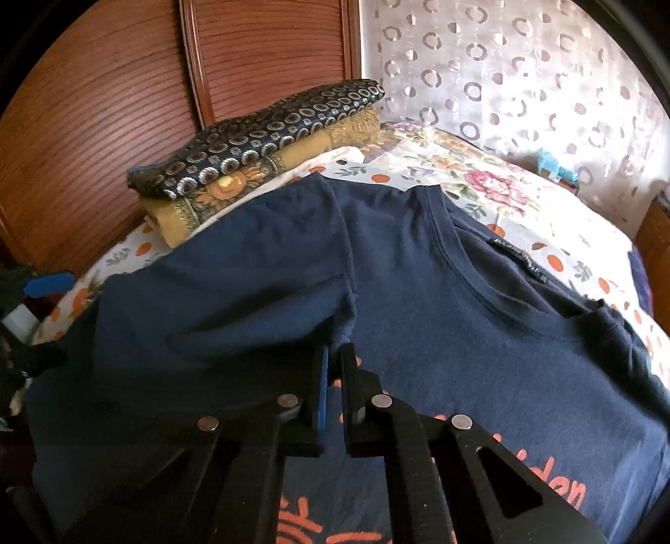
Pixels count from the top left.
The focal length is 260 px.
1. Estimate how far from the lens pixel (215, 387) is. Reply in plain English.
The scene depth at pixel (215, 387) is 125 mm.
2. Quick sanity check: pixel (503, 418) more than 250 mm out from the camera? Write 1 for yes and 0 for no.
0
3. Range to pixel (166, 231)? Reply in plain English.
Seen from the camera, pixel (166, 231) lies at a depth of 212 mm.
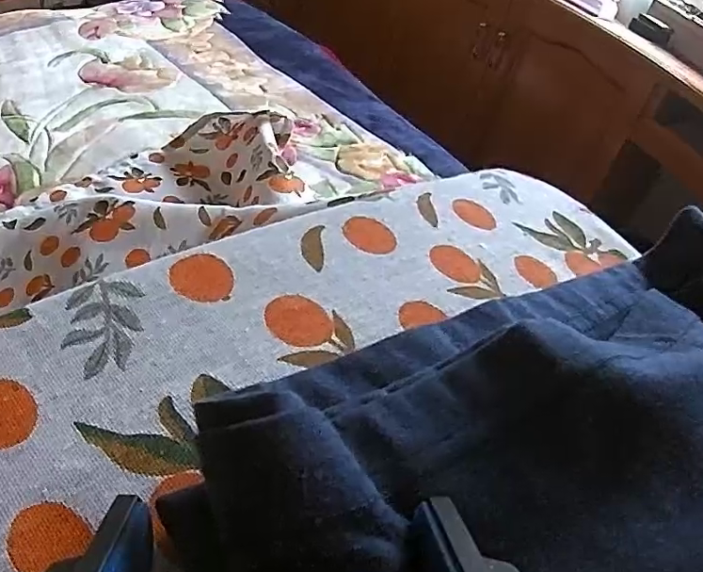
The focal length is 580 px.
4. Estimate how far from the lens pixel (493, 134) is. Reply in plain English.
The scene depth at pixel (493, 134) is 1387 mm.
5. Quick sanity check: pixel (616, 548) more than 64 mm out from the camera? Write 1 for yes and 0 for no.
1
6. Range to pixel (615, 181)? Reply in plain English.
Seen from the camera, pixel (615, 181) lies at a depth of 1204 mm.
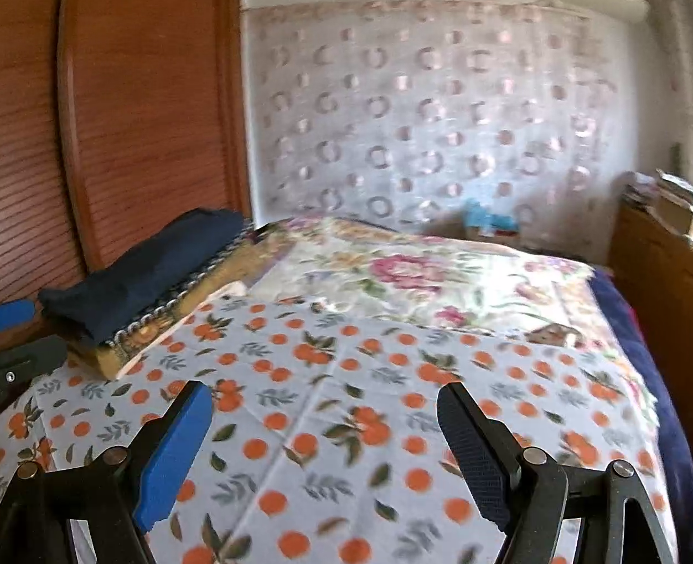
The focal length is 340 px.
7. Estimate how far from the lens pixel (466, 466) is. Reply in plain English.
The scene depth at pixel (466, 466) is 97 mm.
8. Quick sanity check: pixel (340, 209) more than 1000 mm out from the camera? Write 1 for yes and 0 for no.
1
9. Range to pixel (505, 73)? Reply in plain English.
Seen from the camera, pixel (505, 73) lies at a depth of 1594 mm.
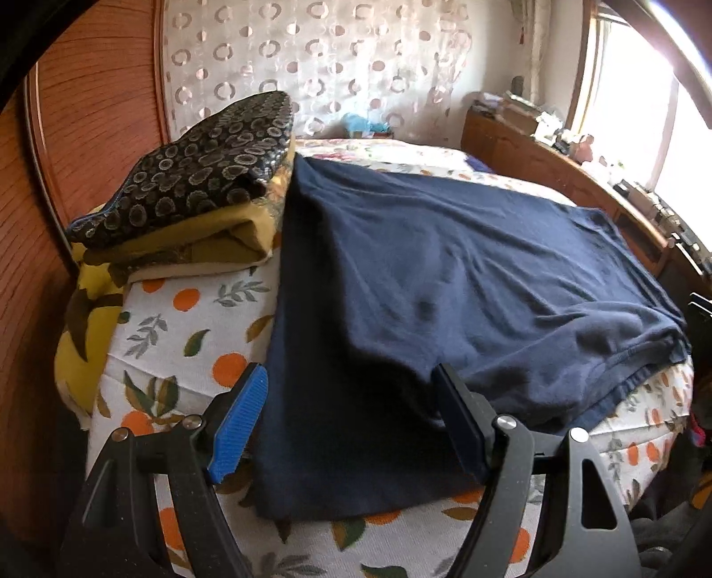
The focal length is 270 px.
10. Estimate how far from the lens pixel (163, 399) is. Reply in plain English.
The scene depth at pixel (163, 399) is 118 mm.
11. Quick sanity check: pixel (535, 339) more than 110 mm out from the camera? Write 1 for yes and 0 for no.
1
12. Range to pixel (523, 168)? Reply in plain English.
Seen from the camera, pixel (523, 168) lies at a depth of 1395 mm.
